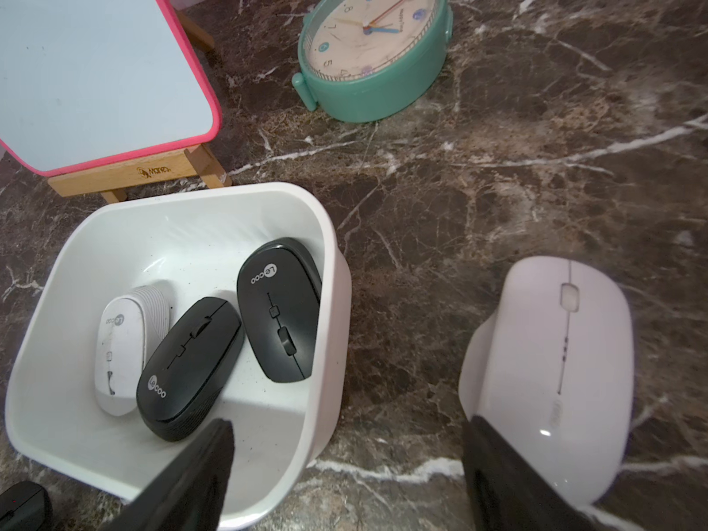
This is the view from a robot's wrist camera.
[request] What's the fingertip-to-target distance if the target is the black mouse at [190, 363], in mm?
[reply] around 153 mm
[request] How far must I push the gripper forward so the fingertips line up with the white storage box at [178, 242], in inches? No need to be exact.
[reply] around 7 in
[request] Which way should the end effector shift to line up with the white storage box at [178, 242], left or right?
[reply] left
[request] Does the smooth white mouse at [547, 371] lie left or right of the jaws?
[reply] right
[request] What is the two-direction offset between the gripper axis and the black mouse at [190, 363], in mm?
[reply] 106 mm to the left / 60 mm down
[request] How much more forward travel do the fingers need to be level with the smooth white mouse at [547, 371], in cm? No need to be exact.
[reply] around 4 cm
